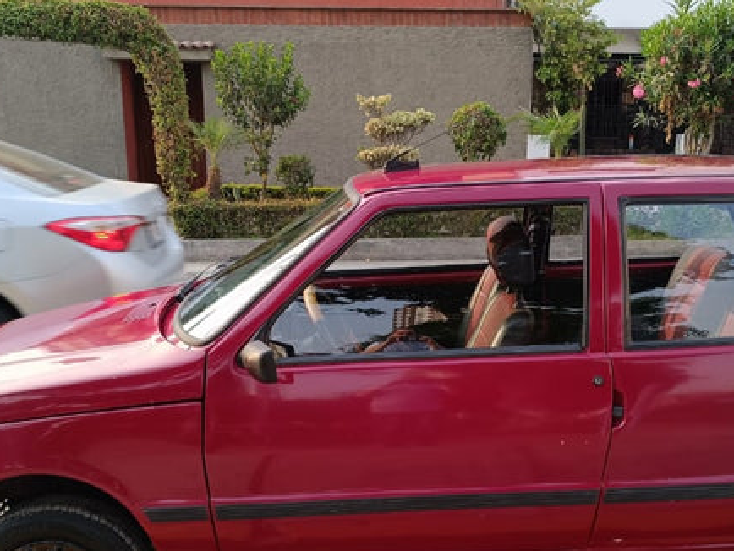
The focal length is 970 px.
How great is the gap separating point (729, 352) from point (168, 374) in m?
1.81

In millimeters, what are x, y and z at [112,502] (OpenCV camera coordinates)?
(-823, 740, 3167)

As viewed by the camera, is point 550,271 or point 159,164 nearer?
point 550,271

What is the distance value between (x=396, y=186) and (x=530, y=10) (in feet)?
43.2

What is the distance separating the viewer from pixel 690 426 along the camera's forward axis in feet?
10.1

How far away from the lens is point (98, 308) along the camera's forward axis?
4.01m

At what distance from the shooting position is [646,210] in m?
3.24

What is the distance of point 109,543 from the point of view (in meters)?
3.09

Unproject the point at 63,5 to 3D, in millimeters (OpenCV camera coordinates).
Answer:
(-3555, -3161, 11897)

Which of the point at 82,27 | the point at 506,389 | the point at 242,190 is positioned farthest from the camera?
the point at 242,190

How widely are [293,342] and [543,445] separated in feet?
3.01

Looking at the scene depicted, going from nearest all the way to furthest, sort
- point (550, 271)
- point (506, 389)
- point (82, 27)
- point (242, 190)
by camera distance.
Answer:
point (506, 389)
point (550, 271)
point (82, 27)
point (242, 190)

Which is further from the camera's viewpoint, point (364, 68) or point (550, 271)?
point (364, 68)

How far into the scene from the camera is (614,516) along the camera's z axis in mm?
3129

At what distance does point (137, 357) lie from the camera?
317 centimetres

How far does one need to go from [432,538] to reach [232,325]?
0.95 metres

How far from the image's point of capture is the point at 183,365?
3057mm

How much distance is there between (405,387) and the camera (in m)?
3.03

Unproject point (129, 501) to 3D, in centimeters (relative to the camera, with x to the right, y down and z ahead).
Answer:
(-75, 71, 307)

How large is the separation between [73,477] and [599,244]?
183cm

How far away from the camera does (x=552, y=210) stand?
3.62 meters

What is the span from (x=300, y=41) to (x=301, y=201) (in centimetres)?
383

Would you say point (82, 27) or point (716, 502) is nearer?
point (716, 502)
